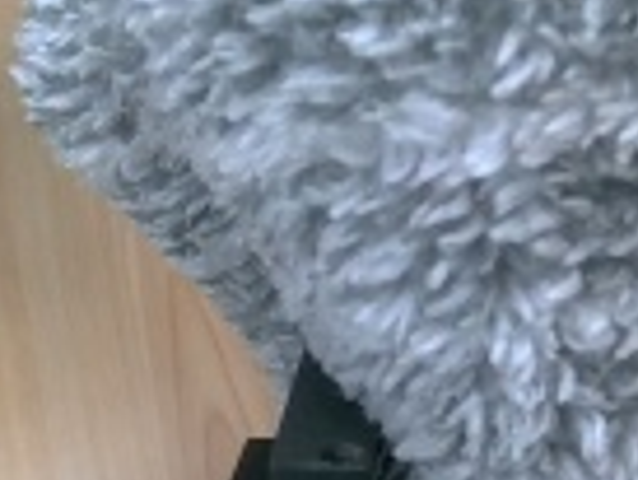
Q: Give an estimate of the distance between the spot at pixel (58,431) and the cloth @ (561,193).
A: 24.3 cm
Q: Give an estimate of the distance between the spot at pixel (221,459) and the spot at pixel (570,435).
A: 20.4 cm
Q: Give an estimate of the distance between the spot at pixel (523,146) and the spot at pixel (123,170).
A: 3.7 cm
